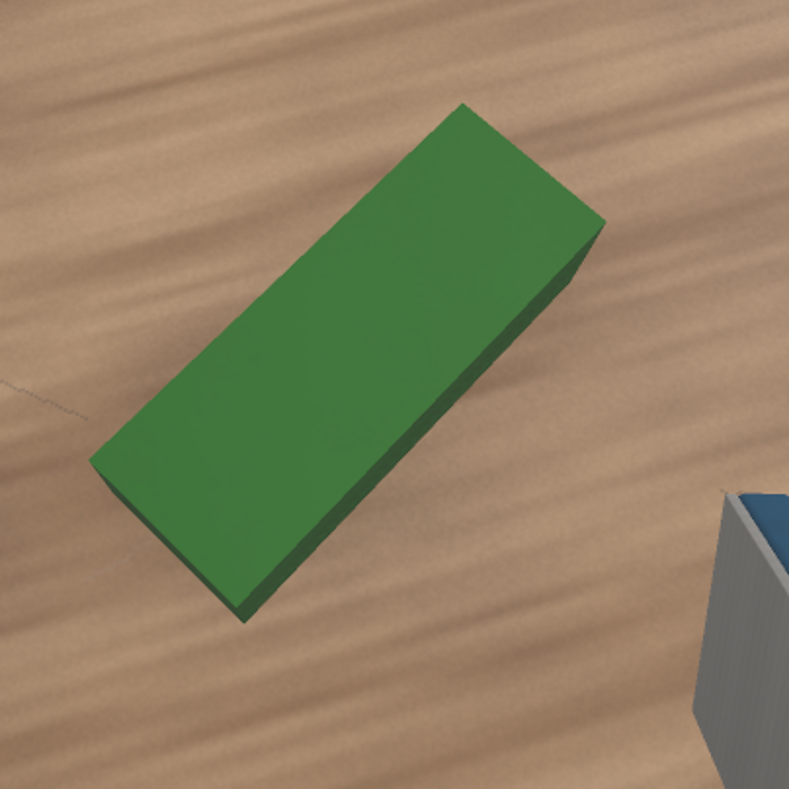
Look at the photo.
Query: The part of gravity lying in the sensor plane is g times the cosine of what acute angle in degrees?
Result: about 73°
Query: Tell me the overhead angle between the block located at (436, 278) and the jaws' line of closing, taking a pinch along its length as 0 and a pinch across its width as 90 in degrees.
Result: about 47°
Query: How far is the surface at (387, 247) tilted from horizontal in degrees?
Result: about 0°
